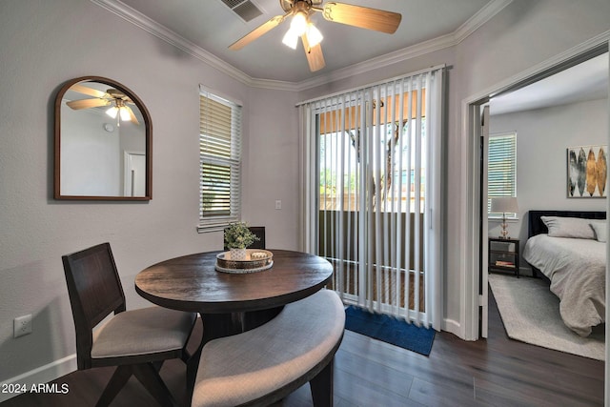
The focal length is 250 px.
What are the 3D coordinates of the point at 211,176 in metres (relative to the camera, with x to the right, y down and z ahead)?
(-1.02, -0.29, 2.73)

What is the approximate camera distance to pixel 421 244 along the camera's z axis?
8.42ft

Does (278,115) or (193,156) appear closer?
(193,156)

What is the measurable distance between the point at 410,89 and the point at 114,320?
291 cm

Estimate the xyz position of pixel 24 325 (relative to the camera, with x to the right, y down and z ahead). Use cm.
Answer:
(-172, 75, 154)

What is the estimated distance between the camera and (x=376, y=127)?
8.70 feet

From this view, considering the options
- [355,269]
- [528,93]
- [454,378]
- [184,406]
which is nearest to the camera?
[184,406]

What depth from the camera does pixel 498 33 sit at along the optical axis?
73.2 inches

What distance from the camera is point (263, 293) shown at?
1.16 m

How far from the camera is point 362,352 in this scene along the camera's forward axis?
1.99m

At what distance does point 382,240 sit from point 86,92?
9.19ft

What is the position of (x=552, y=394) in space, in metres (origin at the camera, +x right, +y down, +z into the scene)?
(1.53, 1.18, 1.55)

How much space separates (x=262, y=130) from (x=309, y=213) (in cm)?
120

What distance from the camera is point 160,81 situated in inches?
87.7

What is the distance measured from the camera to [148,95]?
2.13 meters

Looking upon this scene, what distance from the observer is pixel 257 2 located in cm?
185

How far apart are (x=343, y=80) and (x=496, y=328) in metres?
2.97

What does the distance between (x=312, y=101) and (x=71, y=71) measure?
218cm

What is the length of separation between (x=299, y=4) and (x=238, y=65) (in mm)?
1569

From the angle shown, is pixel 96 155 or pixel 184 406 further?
pixel 96 155

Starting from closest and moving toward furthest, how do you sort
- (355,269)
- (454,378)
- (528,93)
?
(454,378), (355,269), (528,93)

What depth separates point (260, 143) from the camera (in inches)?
125

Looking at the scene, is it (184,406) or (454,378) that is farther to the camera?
(454,378)
